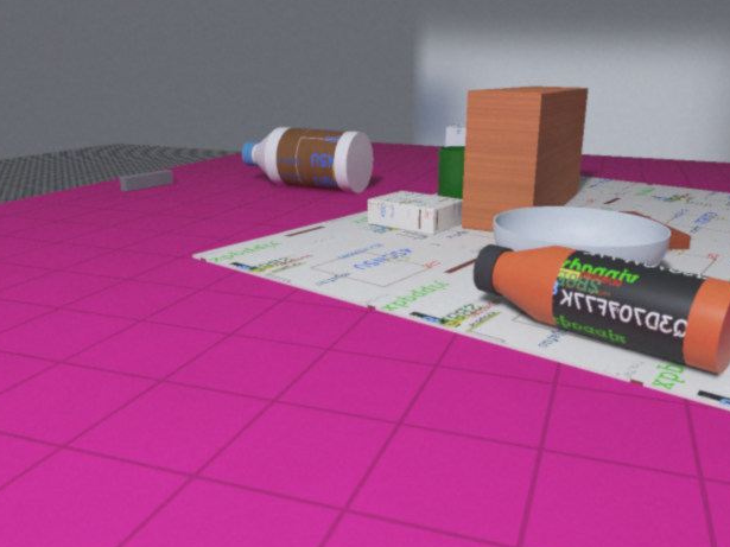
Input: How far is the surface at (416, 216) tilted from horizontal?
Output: Approx. 90°
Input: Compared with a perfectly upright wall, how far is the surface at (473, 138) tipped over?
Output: Approx. 0°
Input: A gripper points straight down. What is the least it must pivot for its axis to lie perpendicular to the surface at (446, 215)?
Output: Approx. 90°
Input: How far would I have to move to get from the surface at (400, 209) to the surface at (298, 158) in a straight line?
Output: Approx. 21.6 cm
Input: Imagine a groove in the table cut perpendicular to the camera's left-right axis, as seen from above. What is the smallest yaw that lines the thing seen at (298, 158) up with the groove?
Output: Approx. 63°
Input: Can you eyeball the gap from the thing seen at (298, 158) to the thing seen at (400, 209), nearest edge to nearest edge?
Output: Approx. 10.9 cm
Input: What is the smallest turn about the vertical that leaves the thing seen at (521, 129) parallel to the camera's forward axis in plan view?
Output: Approx. 28°
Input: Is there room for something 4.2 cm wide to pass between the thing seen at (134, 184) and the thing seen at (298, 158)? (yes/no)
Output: Yes
